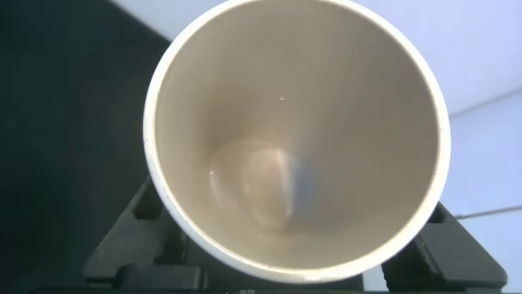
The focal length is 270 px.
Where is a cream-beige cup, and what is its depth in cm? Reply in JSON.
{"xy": [298, 106], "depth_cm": 12.2}
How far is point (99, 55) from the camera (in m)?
0.346
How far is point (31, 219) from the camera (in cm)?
23.5
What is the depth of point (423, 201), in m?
0.064
